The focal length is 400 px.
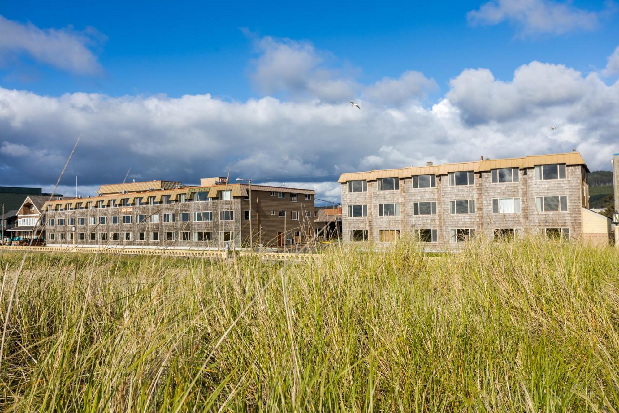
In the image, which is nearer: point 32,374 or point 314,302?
point 32,374

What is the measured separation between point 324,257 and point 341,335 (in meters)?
2.75

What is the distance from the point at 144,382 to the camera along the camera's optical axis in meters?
2.12

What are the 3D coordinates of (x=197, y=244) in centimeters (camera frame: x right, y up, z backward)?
(-1242, -425, -4378)

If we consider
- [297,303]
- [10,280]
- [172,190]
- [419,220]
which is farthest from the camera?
[172,190]

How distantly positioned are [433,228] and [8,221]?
8236cm

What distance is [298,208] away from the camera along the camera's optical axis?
49094mm

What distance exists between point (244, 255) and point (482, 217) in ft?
103

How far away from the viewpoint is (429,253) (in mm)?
9117

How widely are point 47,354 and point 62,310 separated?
1.35 m

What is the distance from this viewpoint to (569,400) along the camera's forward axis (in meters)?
2.36

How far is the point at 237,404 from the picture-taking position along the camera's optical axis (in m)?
2.08

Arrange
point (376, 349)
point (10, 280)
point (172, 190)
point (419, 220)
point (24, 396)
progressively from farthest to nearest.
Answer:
point (172, 190)
point (419, 220)
point (10, 280)
point (376, 349)
point (24, 396)

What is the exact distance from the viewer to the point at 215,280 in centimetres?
428

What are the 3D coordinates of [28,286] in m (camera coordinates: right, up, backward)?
(-2.88, -0.82, -4.05)

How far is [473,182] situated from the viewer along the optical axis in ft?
112

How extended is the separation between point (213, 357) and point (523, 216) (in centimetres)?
3433

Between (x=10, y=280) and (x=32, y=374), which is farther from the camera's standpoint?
(x=10, y=280)

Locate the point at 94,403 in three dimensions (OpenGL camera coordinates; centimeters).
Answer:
(-99, -91, -183)

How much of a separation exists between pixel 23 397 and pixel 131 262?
14.8 ft

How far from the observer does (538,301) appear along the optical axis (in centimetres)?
472

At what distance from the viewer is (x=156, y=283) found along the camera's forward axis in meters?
3.75

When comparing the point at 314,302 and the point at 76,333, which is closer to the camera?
the point at 76,333
